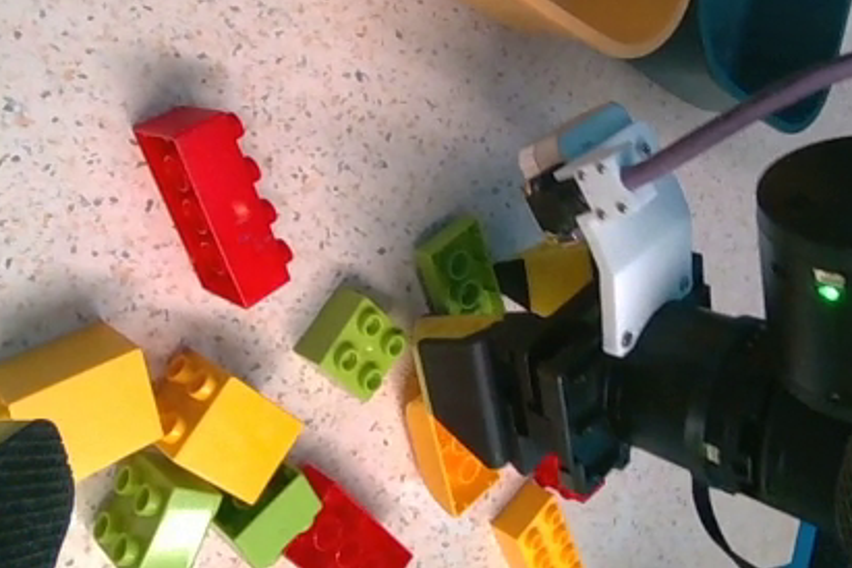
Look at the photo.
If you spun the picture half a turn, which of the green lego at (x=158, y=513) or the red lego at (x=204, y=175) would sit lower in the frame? The red lego.
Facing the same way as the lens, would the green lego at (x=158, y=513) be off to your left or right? Left.
